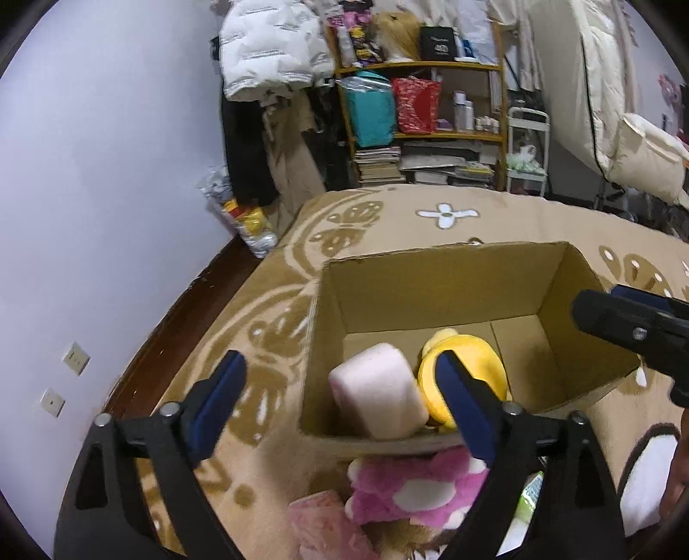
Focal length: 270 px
Of the spot at pixel (441, 383) and the spot at pixel (525, 121), nearest the camera position is the spot at pixel (441, 383).
The distance from the camera to the spot at pixel (367, 86) is 82.6 cm.
A string stretched from the spot at pixel (367, 86) to the spot at pixel (525, 121) would measure 65.6 cm.
The camera's distance to the spot at pixel (326, 166) is greater than its distance to the spot at pixel (142, 232) by 35.2 cm.
